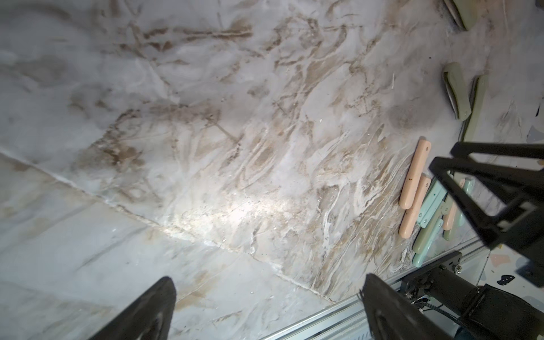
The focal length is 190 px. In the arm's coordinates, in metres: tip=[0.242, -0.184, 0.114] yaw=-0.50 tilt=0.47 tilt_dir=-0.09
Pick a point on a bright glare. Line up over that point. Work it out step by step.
Bright glare: pixel (224, 214)
Spot straight below the gripper: (224, 204)
Error right in the picture: about 0.000 m
Error up in the picture: about -0.010 m
Picture right, in the arm's axes = (cos(yaw), sin(yaw)) = (cos(-0.50), sin(-0.50)) = (0.878, -0.479)
Picture up, in the arm's axes = (-sin(yaw), cos(yaw)) = (0.479, 0.878)
Move = error right * picture right + error up * picture up = 0.000 * (0.878, -0.479) + (-0.010) * (0.479, 0.878) = (-0.005, -0.009) m
Goal = tip + move = (0.242, -0.184) + (-0.005, -0.009) = (0.237, -0.193) m
Distance to move = sqrt((-0.005)^2 + (-0.009)^2) = 0.010 m
Lined up already (within 0.02 m)? 0.010 < 0.02, so yes
